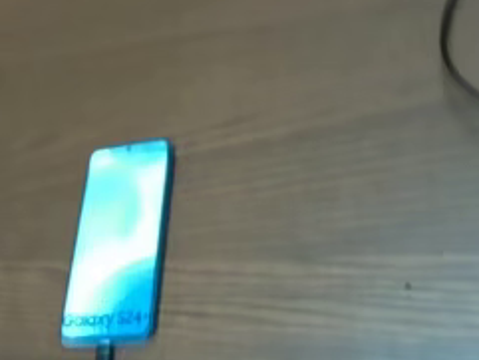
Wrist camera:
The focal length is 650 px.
From the viewpoint of this photo, the phone is nineteen inches away.
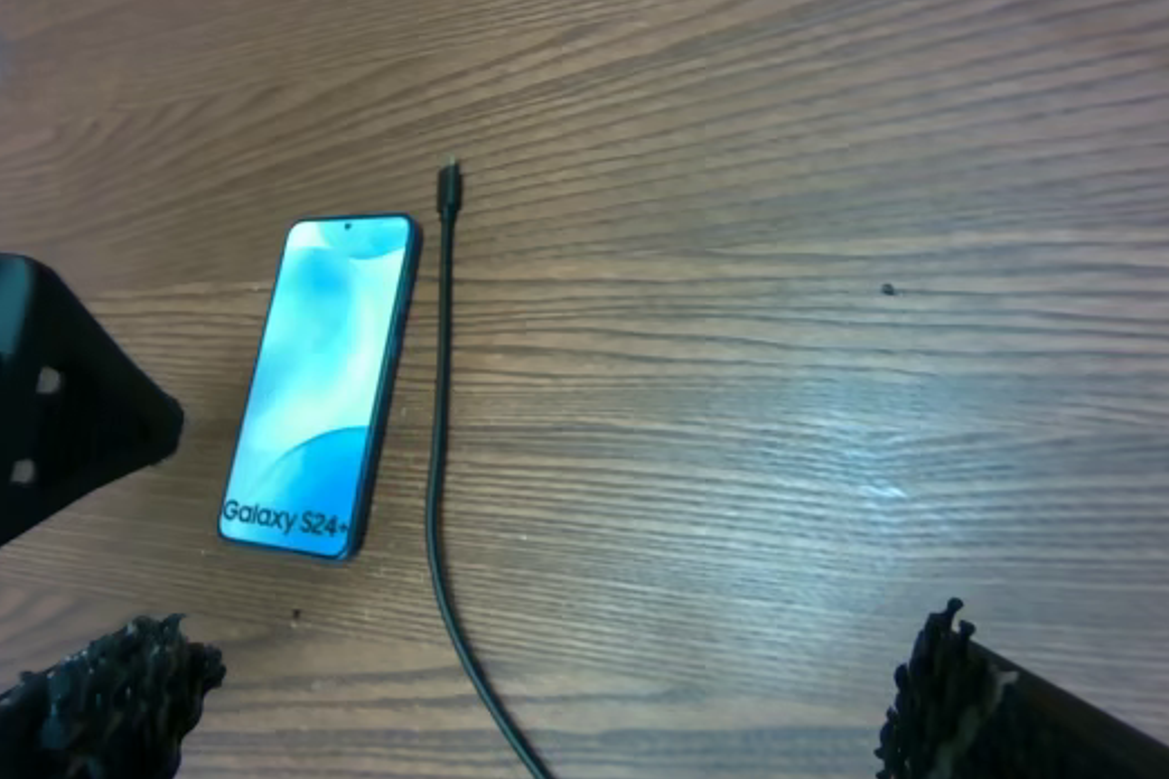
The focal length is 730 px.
From the viewpoint of this photo, the phone at (321, 390) is thirteen inches away.
